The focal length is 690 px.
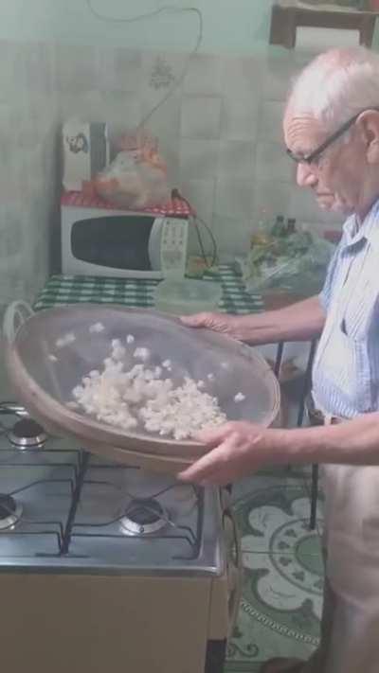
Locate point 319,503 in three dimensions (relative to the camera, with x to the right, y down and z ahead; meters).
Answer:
(0.41, 0.53, 2.18)

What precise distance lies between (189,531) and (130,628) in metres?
0.15

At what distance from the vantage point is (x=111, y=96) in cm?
223

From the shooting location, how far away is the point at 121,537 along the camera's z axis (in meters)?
0.95

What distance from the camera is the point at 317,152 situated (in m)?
1.04

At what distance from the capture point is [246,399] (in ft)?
3.60

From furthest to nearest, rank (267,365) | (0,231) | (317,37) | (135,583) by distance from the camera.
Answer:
(317,37) > (0,231) > (267,365) > (135,583)

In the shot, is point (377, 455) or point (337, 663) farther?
point (337, 663)

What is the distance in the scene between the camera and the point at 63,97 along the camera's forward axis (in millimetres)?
2209

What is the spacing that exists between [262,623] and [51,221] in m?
1.37

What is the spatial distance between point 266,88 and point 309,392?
3.34 ft

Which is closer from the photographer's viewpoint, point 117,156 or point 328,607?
point 328,607

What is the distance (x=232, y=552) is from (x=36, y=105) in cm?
129

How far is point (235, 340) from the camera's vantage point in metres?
1.25

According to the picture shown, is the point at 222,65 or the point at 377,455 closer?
the point at 377,455

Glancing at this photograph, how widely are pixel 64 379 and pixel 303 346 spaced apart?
3.44 feet

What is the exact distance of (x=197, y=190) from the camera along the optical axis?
2.37m

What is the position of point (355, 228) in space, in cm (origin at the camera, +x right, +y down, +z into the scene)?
(28, -18, 116)

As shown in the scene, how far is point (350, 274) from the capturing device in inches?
44.8

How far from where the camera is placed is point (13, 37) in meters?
1.62

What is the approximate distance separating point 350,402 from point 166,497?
34cm

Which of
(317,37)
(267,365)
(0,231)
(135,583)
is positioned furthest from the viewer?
(317,37)

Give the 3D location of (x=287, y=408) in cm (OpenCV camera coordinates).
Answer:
(30, 22, 211)
